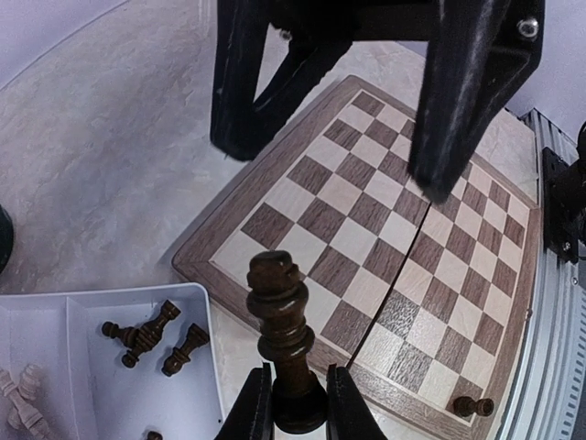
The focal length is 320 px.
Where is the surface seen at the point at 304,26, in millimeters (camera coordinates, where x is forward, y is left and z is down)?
(101, -4, -69)

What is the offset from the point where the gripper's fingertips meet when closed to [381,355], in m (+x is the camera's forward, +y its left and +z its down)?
(0.117, -0.061, 0.045)

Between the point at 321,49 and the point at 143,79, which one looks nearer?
the point at 321,49

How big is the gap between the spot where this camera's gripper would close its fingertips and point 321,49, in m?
0.117

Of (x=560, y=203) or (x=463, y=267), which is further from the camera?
(x=560, y=203)

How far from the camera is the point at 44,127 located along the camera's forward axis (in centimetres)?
27.5

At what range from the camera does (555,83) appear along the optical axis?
1.354ft

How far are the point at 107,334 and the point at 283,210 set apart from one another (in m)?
0.164

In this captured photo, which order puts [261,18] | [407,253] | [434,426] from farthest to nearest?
[407,253] → [434,426] → [261,18]

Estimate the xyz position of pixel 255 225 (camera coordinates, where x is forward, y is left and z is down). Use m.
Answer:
(0.242, 0.029, 0.004)

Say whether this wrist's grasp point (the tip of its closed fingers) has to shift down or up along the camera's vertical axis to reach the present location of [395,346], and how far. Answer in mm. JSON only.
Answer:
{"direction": "down", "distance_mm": 41}

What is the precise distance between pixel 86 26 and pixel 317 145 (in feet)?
1.403

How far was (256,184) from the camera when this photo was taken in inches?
10.14

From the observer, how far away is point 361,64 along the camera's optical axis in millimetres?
404

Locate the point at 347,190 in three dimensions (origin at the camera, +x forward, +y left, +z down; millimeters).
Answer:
(271, -45, -25)

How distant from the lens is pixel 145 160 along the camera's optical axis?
0.278m

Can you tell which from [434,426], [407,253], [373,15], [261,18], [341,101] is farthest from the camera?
[341,101]

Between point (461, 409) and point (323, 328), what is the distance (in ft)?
0.421

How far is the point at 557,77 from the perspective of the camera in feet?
1.318

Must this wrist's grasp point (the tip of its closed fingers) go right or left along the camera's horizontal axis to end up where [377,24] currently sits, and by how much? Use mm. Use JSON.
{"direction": "right", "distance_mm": 31}

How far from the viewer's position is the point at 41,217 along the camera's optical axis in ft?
0.767

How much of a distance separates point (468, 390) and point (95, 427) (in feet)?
0.935

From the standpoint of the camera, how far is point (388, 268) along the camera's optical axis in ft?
0.800

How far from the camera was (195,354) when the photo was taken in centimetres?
21.1

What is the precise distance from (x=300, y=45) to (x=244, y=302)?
164mm

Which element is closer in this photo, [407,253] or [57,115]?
[407,253]

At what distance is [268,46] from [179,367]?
15.17 inches
